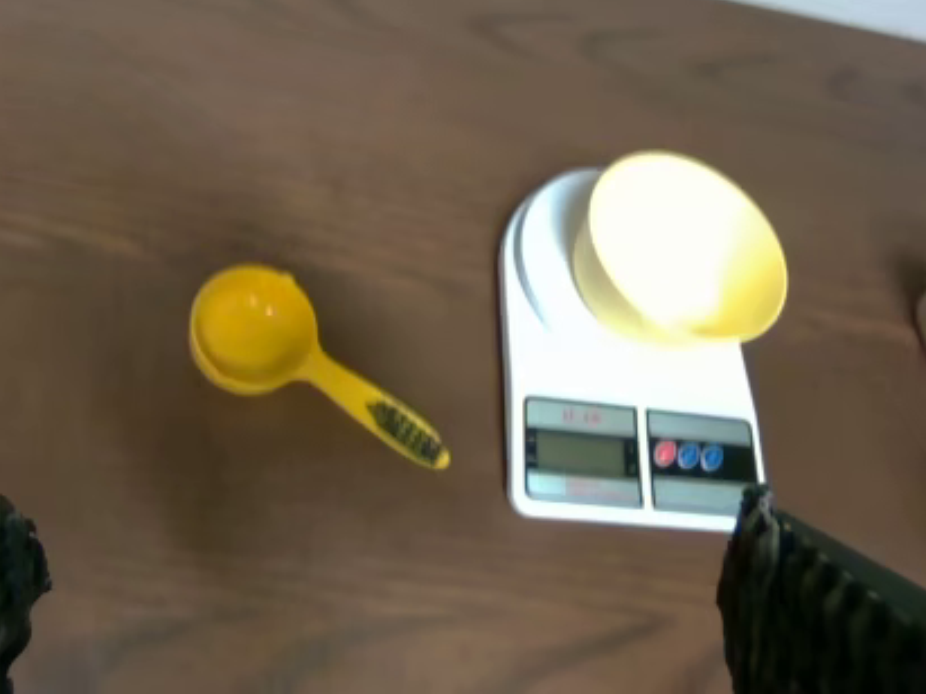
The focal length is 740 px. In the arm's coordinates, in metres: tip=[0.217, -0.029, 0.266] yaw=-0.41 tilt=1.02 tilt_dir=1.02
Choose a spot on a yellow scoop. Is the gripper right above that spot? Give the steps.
Yellow scoop: at (257, 352)
Spot straight below the gripper: (244, 677)
Gap right in the picture ≈ -0.009 m
Gap up in the picture ≈ 0.149 m
Picture right, in the arm's axes = (cos(yaw), sin(yaw)) = (cos(-0.41), sin(-0.41)) = (0.917, -0.399)
Picture up, in the arm's axes = (-sin(yaw), cos(yaw)) = (0.399, 0.917)
Move = gap right × picture right + gap up × picture up = -0.009 × (0.917, -0.399) + 0.149 × (0.399, 0.917) = (0.051, 0.140) m
Goal = tip + move = (0.217, -0.029) + (0.051, 0.140) = (0.268, 0.111) m
Length of the move = √(0.051² + 0.140²) = 0.149 m
Lined up (within 0.02 m)? 0.149 ≥ 0.02, so no
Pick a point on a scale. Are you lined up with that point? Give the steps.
Scale: at (634, 438)
Spot straight below the gripper: (244, 677)
Gap right in the picture ≈ 0.199 m
Gap up in the picture ≈ 0.120 m
Picture right, in the arm's axes = (cos(yaw), sin(yaw)) = (cos(-0.41), sin(-0.41)) = (0.917, -0.399)
Picture up, in the arm's axes = (-sin(yaw), cos(yaw)) = (0.399, 0.917)
Move = gap right × picture right + gap up × picture up = 0.199 × (0.917, -0.399) + 0.120 × (0.399, 0.917) = (0.230, 0.031) m
Goal = tip + move = (0.217, -0.029) + (0.230, 0.031) = (0.447, 0.002) m
Length of the move = √(0.230² + 0.031²) = 0.232 m
Lined up (within 0.02 m)? 0.232 ≥ 0.02, so no
